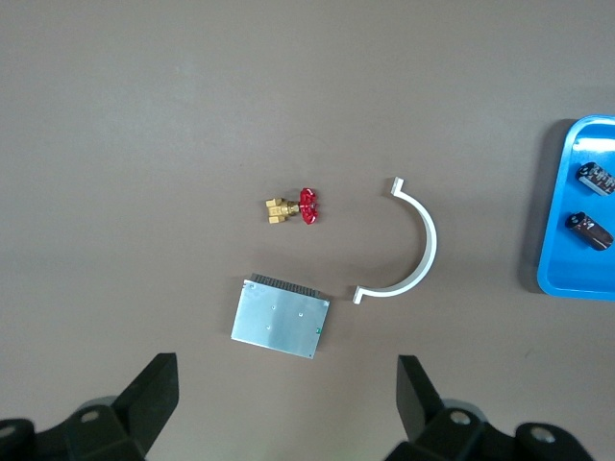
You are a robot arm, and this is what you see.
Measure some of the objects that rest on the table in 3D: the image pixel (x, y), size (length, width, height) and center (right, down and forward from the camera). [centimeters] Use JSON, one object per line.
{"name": "brass valve", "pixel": [280, 209], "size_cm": [7.0, 4.8, 4.6], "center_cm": [-2.2, -3.5, 53.8]}

